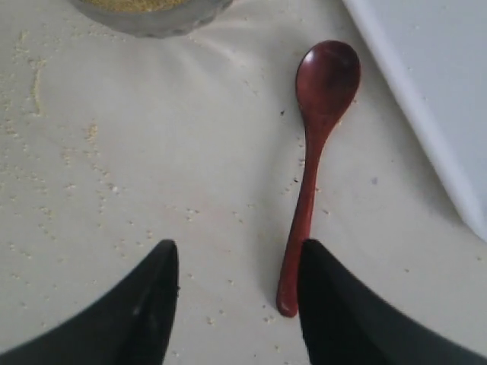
Input: What does the arm have to do, in the gripper's frame, to bring its fingertips to the spoon in cm?
Output: right: 6.0, up: 4.5, forward: 15.3
Input: How far is the metal bowl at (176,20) from the end of the gripper fingers in cm? Number only.
Output: 15.2
